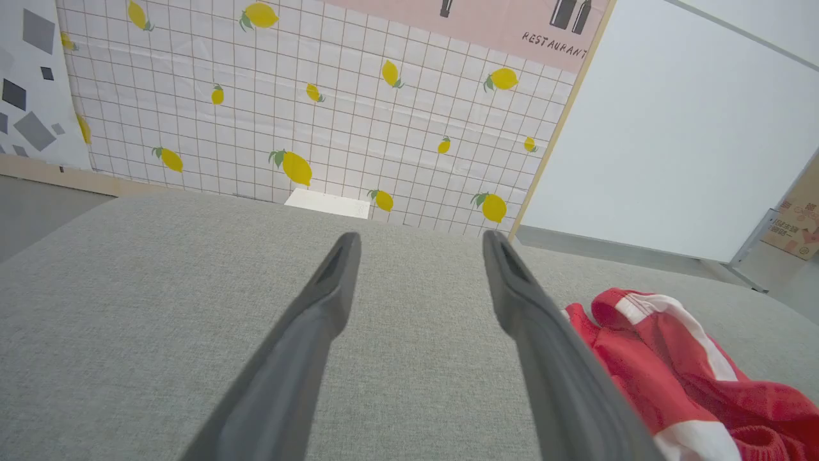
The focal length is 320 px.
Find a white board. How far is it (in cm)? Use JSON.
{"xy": [689, 139], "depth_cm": 105.5}
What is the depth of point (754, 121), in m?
1.026
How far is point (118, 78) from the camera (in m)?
0.758
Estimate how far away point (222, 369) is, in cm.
20.6
